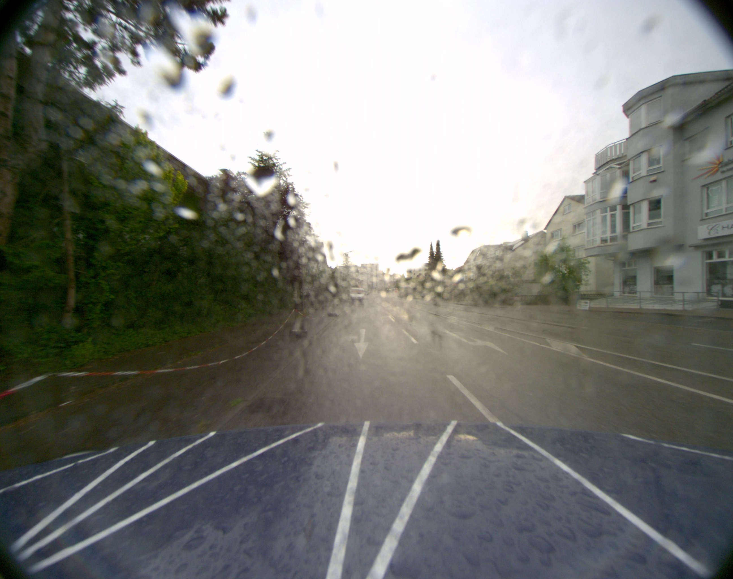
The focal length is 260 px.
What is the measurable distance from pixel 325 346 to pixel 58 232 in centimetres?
701

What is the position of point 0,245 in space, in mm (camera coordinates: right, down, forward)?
(-6705, -848, 4705)

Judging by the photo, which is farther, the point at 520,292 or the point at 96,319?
the point at 520,292

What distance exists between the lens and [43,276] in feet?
16.8

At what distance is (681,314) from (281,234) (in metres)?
20.1

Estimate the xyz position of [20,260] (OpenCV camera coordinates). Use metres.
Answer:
(-6.54, -0.60, 4.85)

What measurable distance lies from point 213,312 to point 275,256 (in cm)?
457

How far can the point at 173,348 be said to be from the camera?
24.7 ft

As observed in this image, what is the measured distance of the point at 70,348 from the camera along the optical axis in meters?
5.43

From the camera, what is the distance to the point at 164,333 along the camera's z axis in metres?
8.33

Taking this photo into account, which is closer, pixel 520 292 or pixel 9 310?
pixel 9 310

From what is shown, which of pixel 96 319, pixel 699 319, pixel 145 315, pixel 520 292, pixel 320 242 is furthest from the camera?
pixel 320 242

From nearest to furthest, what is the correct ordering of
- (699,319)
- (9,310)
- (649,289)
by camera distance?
(9,310) → (699,319) → (649,289)

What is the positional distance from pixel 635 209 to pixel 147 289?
24735mm

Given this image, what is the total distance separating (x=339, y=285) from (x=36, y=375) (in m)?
27.1

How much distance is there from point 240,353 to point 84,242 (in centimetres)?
459

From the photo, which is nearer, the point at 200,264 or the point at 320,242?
the point at 200,264

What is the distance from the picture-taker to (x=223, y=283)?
11.0 metres

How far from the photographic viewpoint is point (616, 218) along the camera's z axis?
1673 cm

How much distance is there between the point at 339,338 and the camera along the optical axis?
9.42 m

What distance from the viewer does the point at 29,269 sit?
4918 millimetres

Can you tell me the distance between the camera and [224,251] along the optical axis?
352 inches

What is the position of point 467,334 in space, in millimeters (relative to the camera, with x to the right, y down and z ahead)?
(3753, 1579, 9667)
